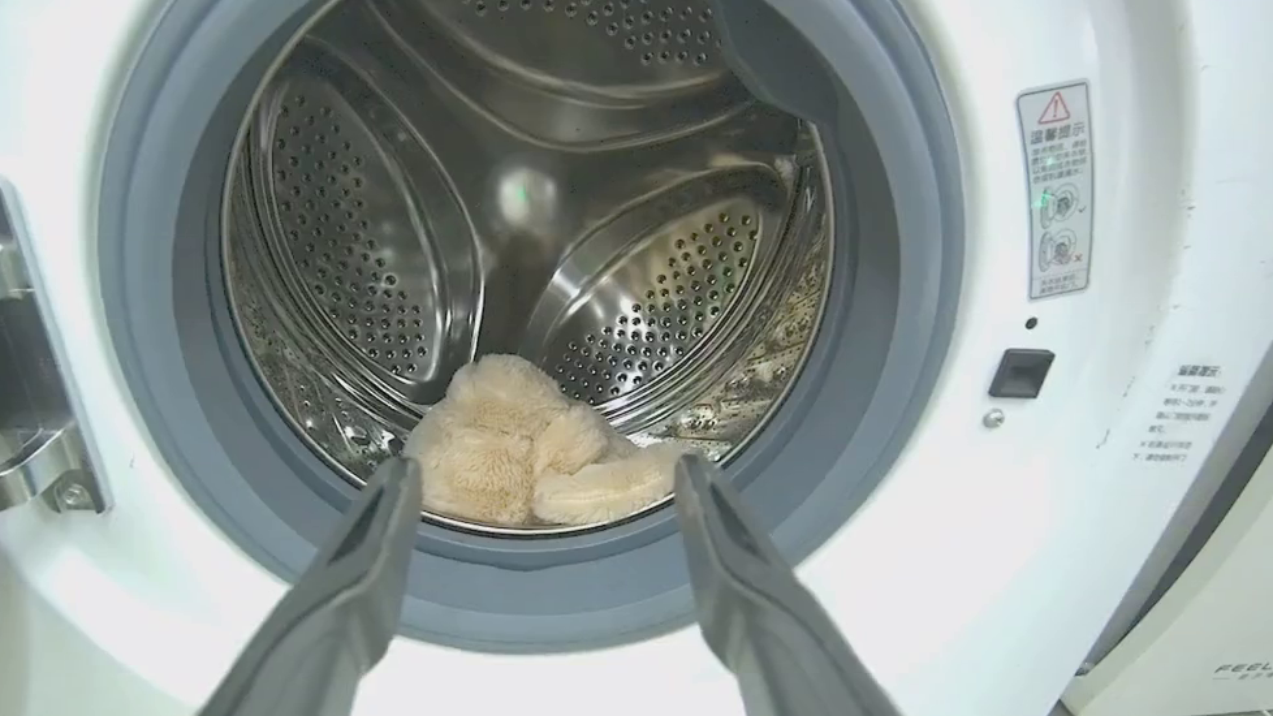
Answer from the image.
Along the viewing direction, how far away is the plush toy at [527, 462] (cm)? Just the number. 42.7
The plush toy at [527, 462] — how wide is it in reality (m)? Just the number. 0.097
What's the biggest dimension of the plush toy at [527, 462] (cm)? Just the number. 14.8
